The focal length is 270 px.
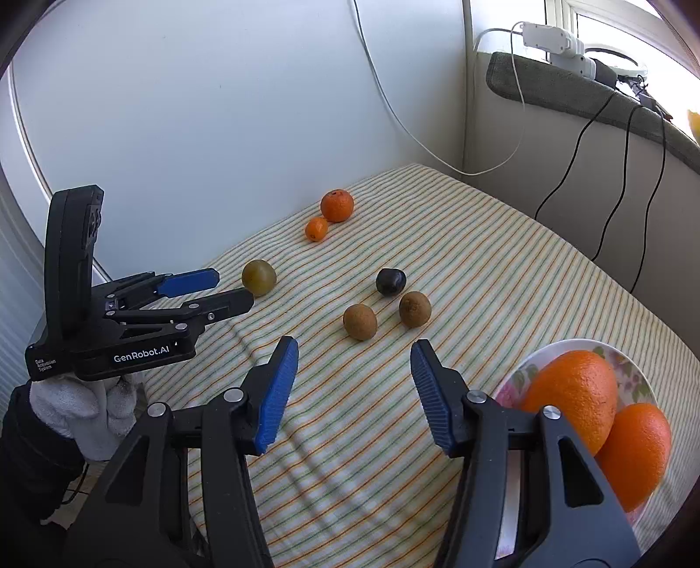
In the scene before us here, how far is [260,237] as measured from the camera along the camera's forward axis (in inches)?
12.27

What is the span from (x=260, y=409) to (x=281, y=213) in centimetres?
29.5

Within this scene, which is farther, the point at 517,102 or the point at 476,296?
the point at 517,102

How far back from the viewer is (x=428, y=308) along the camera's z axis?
196 millimetres

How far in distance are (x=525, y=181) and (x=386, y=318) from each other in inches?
14.47

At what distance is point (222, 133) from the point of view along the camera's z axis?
0.740 feet

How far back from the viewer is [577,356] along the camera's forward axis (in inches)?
4.04

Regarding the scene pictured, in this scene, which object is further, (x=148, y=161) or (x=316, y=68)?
(x=316, y=68)

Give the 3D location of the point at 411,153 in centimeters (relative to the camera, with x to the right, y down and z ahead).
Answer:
(9.4, -19.9, 39.7)

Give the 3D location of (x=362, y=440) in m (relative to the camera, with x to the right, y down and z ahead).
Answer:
(0.006, 0.106, 0.151)

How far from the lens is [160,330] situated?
0.381ft

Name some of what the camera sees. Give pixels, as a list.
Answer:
- plate (564, 349)

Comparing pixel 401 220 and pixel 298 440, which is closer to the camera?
pixel 298 440

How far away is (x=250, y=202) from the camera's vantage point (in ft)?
0.968

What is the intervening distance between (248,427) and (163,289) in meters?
0.183

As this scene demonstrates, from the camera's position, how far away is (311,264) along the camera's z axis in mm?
268

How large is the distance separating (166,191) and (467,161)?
522 millimetres

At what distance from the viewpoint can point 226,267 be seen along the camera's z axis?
0.283m
